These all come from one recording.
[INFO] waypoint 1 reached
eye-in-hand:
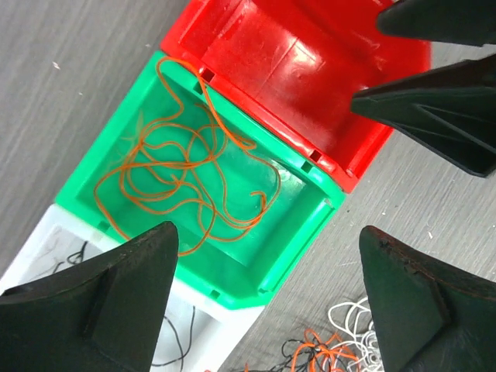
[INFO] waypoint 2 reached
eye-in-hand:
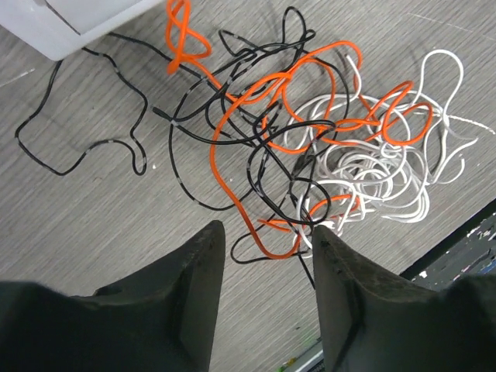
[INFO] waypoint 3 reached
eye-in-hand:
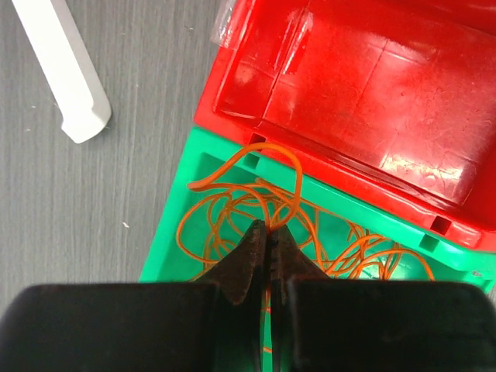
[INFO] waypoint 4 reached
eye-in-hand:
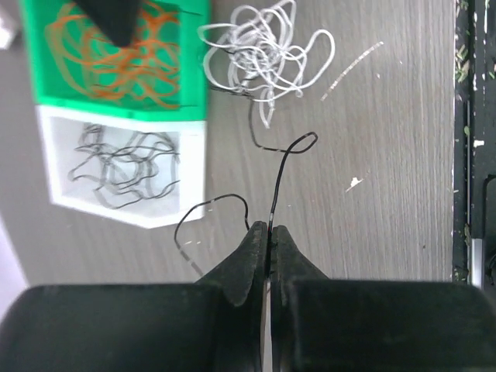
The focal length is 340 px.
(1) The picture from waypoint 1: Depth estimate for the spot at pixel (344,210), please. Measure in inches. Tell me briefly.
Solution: I'd estimate 12.6 inches.
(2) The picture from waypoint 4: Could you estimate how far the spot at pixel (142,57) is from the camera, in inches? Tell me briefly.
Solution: Roughly 15.4 inches from the viewpoint.
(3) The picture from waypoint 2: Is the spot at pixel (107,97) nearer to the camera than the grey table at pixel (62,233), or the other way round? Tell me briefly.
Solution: The spot at pixel (107,97).
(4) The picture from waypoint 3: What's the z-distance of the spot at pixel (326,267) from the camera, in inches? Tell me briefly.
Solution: The camera is 9.1 inches from the spot at pixel (326,267).
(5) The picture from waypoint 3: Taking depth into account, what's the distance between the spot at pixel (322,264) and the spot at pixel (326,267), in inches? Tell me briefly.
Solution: Straight line: 0.3 inches.
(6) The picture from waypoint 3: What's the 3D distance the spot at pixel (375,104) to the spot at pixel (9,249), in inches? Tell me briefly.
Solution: 13.7 inches or so.
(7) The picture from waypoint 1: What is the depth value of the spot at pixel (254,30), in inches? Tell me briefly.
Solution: It's about 11.3 inches away.
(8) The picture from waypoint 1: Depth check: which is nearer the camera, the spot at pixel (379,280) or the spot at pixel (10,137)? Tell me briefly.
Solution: Pretty sure it's the spot at pixel (379,280).
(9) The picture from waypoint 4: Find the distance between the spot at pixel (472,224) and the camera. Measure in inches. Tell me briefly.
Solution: 13.1 inches.
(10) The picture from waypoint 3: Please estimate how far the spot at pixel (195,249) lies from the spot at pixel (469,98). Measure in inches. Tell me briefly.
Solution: It comes to 7.5 inches.
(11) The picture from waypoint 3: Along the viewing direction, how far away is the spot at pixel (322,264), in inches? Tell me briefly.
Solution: I'd say 8.8 inches.
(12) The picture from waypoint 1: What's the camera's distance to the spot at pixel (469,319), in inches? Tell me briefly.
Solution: The spot at pixel (469,319) sits about 2.5 inches away.
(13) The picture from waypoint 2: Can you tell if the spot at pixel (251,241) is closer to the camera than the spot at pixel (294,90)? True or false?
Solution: false
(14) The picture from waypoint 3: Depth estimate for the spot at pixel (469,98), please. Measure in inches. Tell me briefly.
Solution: About 7.6 inches.
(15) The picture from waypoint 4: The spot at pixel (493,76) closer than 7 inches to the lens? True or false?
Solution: false
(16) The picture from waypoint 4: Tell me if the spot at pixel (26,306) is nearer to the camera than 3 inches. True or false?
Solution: true
